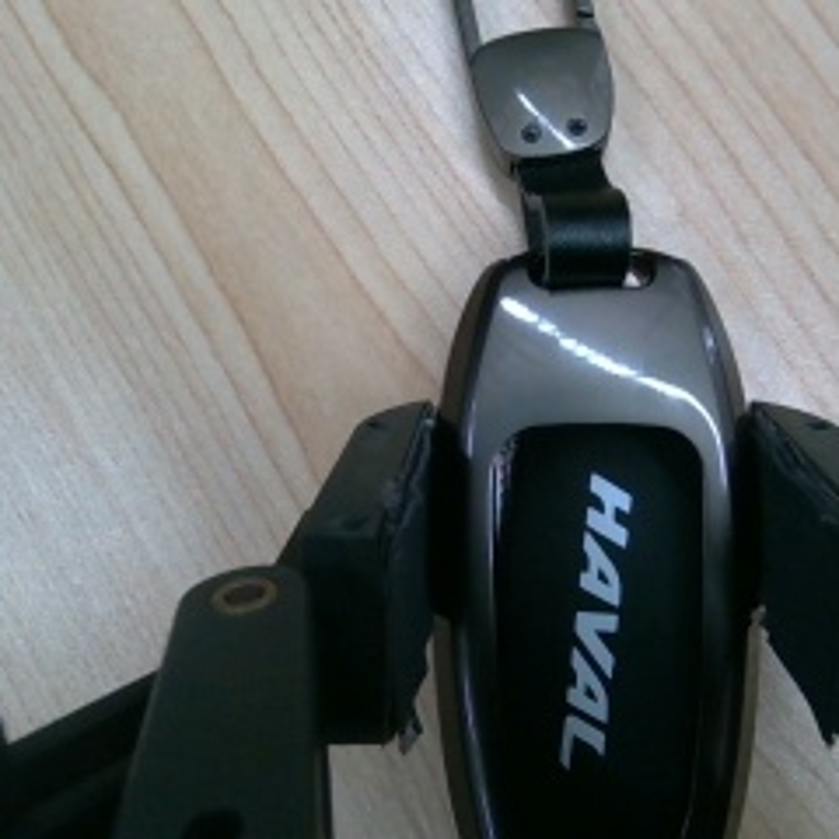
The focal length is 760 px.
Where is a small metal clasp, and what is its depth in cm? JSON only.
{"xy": [540, 71], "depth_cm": 11.3}
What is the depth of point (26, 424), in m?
0.114
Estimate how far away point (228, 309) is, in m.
0.116
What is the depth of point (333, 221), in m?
0.117
